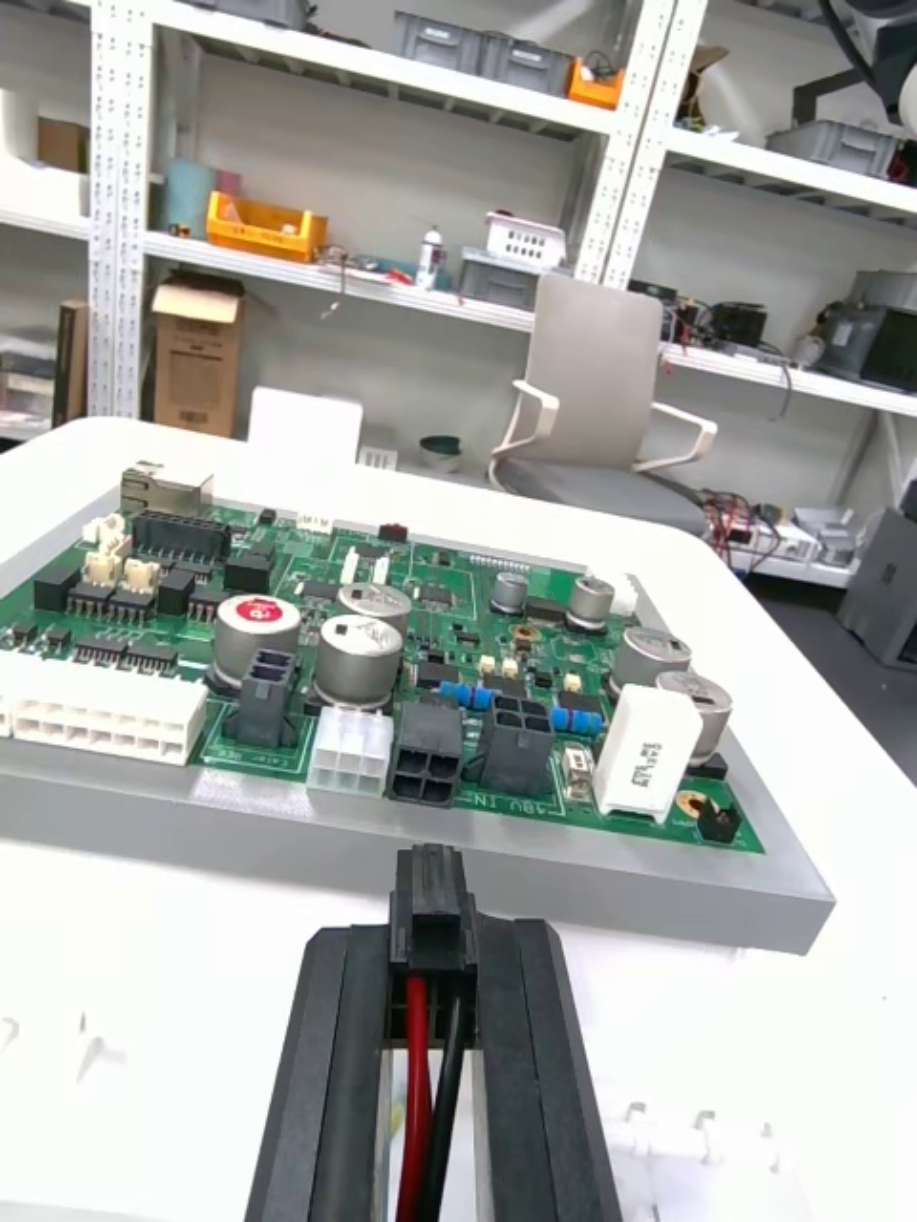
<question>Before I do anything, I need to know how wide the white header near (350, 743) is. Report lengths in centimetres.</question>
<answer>1.5 centimetres.</answer>
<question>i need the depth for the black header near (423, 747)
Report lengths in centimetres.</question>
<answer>14.2 centimetres.</answer>
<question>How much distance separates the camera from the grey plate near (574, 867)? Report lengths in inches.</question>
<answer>5.5 inches.</answer>
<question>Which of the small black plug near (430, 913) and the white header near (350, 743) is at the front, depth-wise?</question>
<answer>The small black plug.</answer>
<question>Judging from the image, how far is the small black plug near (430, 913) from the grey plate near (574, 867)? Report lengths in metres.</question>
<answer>0.045 metres.</answer>
